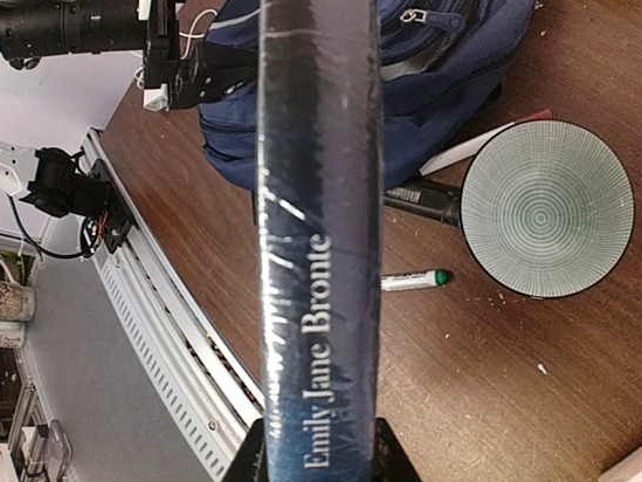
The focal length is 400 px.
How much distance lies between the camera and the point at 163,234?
1.562 feet

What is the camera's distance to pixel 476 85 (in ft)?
0.872

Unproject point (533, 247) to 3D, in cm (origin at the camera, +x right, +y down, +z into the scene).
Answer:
(14.1, 0.5, 23.8)

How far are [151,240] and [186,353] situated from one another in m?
0.162

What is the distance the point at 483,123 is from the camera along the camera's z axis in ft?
0.960

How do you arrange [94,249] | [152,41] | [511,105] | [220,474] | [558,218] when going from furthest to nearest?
[94,249] > [220,474] > [511,105] > [558,218] > [152,41]

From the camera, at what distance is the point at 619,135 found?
23.3 cm

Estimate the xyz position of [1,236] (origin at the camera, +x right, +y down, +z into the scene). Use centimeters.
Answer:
(-66.5, 0.0, 64.1)

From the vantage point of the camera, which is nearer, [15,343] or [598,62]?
[598,62]

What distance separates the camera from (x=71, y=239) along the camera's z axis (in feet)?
2.052

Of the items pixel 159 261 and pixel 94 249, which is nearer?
pixel 159 261

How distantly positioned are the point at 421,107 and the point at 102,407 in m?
0.573

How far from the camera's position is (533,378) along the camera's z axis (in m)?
0.242

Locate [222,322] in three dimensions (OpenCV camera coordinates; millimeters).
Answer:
(-101, 85, 398)

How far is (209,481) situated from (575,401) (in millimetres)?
364

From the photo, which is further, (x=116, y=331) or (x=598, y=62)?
(x=116, y=331)

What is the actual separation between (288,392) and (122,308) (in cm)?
52.1

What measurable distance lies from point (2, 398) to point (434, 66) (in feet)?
13.388

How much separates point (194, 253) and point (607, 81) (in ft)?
1.456

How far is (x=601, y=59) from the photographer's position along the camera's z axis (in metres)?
0.244

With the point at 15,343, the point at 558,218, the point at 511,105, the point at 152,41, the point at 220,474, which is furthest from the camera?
the point at 15,343

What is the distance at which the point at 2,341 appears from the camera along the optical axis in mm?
653

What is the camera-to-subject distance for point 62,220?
664 mm
